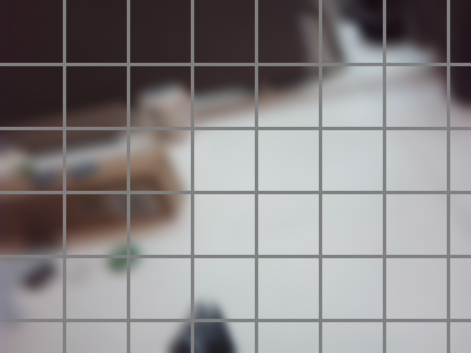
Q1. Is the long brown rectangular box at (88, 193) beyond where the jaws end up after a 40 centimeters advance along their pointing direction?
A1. no

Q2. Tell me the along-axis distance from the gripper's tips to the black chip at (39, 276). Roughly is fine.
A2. 20 centimeters

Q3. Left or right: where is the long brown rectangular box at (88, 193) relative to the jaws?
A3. left

